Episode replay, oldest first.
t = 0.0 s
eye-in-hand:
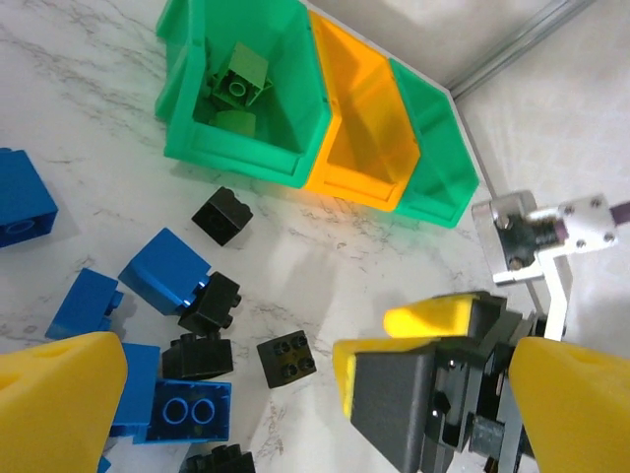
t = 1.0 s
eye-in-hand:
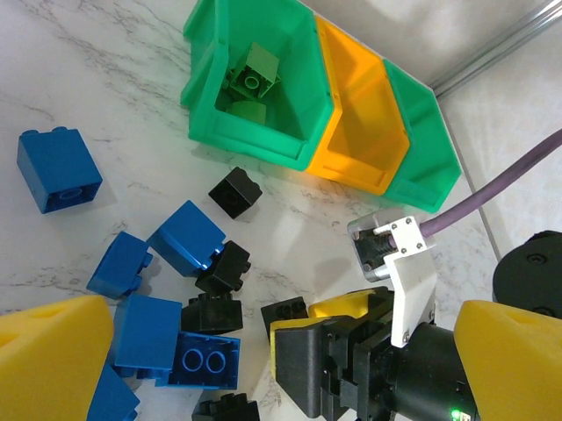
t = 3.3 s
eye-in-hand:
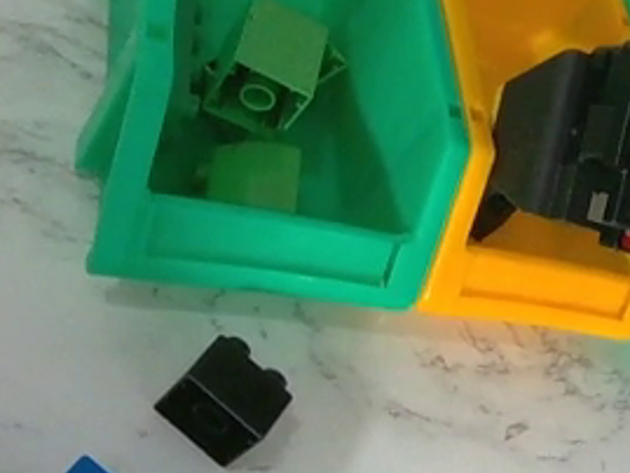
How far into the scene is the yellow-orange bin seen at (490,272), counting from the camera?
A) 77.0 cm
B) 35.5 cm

B

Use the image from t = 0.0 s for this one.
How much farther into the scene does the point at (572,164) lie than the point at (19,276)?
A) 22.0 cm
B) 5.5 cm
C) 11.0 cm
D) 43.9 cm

D

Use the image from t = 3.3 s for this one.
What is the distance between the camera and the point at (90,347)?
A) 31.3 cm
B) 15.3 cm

A

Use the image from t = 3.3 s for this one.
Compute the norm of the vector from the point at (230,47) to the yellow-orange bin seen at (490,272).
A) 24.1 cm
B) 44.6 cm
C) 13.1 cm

C

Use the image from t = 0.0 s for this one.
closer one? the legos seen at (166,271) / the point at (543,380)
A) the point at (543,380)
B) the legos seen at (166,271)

A

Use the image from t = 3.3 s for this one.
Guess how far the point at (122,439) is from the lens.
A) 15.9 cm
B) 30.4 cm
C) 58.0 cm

B

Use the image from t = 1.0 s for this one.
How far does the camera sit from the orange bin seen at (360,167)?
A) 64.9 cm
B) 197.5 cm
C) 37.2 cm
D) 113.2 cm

C

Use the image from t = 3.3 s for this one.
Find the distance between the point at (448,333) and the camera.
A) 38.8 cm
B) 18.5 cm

A

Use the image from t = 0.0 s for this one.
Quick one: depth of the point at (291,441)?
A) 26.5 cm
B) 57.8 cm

A

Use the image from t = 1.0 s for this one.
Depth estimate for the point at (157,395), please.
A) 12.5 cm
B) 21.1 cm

B

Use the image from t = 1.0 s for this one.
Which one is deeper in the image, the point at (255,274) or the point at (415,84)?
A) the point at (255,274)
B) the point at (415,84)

B

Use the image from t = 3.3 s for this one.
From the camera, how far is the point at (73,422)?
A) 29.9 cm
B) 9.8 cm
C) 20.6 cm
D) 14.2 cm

A

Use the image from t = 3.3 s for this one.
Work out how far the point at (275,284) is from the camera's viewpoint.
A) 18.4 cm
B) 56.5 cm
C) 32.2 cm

C

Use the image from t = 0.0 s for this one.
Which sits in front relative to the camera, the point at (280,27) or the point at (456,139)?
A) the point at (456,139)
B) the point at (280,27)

B

